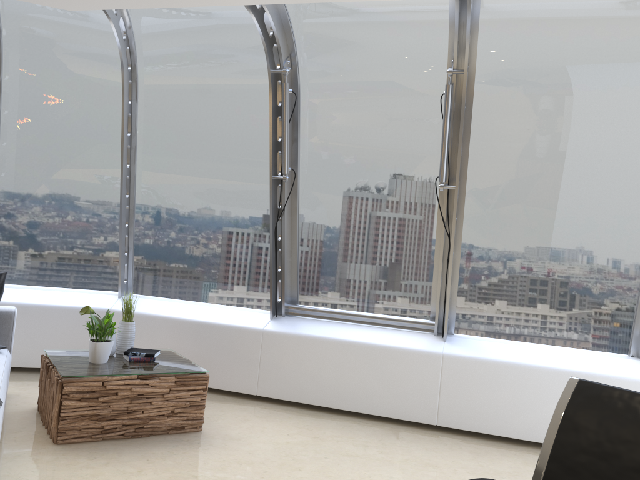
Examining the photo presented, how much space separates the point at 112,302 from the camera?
17.6ft

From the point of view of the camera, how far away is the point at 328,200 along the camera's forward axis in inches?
195

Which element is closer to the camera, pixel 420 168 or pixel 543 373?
pixel 543 373

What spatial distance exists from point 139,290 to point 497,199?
365cm

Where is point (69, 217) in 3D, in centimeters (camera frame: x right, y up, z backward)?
(-245, 22, -543)

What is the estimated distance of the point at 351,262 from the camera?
503cm

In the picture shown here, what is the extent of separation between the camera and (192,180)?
5290mm

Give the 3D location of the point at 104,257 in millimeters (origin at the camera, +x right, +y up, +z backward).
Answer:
(-2186, -174, -5627)

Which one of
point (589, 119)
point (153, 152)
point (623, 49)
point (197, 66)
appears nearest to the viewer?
point (623, 49)

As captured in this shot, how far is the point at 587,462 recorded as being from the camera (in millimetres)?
1737

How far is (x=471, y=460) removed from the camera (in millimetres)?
3835

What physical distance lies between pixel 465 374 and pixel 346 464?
135 cm

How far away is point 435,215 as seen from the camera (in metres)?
4.73

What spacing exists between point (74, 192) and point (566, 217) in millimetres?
4472

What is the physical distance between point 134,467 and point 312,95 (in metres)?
3.18

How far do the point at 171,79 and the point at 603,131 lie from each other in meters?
3.69

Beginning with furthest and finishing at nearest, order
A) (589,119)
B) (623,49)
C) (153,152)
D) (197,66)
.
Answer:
(153,152)
(197,66)
(589,119)
(623,49)

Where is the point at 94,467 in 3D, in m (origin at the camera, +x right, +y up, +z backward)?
(-1.27, -1.28, -3.11)

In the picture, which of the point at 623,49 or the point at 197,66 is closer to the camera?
the point at 623,49

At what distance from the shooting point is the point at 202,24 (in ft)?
15.2

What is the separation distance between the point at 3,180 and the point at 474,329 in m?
4.53

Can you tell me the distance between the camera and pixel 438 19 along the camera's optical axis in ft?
13.6

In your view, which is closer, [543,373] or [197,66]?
[543,373]
